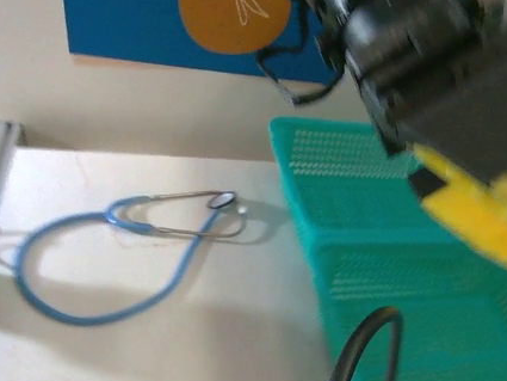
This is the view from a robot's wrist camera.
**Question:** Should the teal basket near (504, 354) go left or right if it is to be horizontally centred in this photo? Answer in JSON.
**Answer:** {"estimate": "left"}

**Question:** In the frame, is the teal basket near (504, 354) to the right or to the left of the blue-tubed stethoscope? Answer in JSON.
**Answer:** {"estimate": "right"}

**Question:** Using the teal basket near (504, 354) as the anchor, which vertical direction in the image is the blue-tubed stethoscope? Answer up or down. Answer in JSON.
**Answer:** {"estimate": "up"}

